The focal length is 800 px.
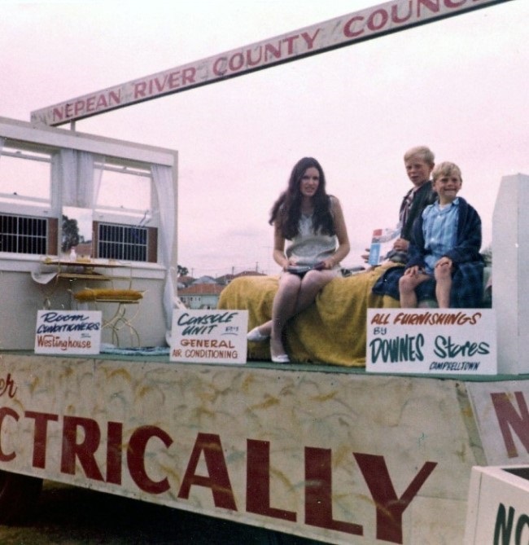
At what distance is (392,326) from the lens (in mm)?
3557

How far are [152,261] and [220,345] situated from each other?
135 inches

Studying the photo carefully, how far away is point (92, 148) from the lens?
679cm

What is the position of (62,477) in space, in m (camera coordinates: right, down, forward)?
(-1.17, 1.19, 4.66)

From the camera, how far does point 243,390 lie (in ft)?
12.3

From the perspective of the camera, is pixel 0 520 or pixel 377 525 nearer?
pixel 377 525

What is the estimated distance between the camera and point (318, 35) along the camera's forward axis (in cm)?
504

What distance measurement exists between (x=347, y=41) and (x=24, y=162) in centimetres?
294

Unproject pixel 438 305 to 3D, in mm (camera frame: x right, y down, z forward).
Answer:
(853, 164, 3943)

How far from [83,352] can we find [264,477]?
5.75ft

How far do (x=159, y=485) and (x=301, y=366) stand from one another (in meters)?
0.95

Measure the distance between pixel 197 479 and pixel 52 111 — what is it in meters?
4.33

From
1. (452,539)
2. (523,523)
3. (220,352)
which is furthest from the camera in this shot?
(220,352)

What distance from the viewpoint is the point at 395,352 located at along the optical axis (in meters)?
3.48

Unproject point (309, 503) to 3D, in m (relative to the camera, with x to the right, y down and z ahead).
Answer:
(0.19, 0.98, 3.40)

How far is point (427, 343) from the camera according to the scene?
11.3ft

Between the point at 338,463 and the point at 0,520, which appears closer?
the point at 338,463

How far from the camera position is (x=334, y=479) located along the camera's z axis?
3.34 meters

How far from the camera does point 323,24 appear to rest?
198 inches

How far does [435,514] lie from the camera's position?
299 centimetres

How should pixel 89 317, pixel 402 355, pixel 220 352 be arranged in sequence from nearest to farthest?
pixel 402 355
pixel 220 352
pixel 89 317

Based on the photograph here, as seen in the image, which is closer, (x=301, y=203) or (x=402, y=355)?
(x=402, y=355)

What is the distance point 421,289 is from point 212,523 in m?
2.59
